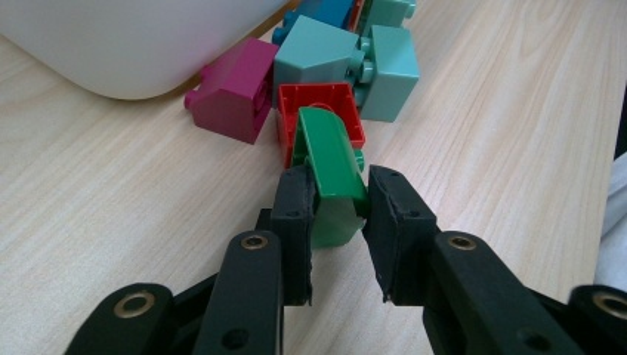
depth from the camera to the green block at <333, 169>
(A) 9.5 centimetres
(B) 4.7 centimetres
A
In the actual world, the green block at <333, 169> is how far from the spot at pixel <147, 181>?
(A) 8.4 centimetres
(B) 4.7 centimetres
A
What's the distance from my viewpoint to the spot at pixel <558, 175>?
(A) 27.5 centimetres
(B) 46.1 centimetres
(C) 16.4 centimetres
C
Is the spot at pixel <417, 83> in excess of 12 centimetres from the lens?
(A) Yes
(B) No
A
